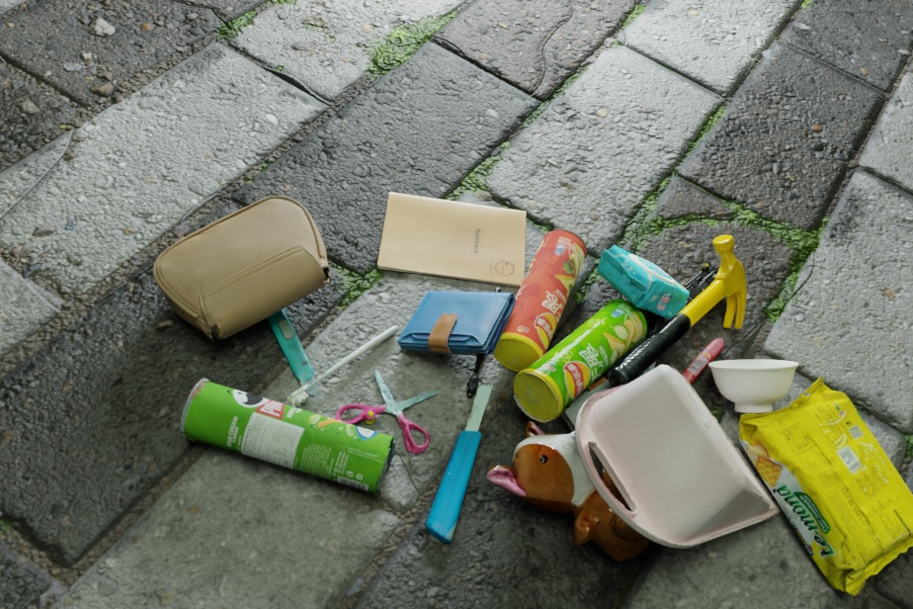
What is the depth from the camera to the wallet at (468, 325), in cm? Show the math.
Edges: (398, 343), (514, 295)
True size across the line of sight ≈ 16.2 cm
Size in the image = √((514 − 398)² + (343 − 295)²) = 126 px
Focal length ≈ 910 px
Distance = focal length × true size / size in the image = 910 × 16.2 / 126 = 117.0 cm
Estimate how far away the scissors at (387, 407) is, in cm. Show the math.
Edges: (342, 405), (428, 446)
True size across the line of sight ≈ 11.7 cm
Size in the image = √((428 − 342)² + (446 − 405)²) = 95 px
Distance = focal length × true size / size in the image = 910 × 11.7 / 95 = 112.1 cm
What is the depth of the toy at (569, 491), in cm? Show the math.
Edges: (515, 447), (648, 543)
True size across the line of sight ≈ 19.1 cm
Size in the image = √((648 − 515)² + (543 − 447)²) = 164 px
Distance = focal length × true size / size in the image = 910 × 19.1 / 164 = 106.0 cm
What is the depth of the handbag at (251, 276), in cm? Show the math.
Edges: (171, 307), (318, 229)
True size across the line of sight ≈ 21.1 cm
Size in the image = √((318 − 171)² + (307 − 229)²) = 166 px
Distance = focal length × true size / size in the image = 910 × 21.1 / 166 = 115.7 cm
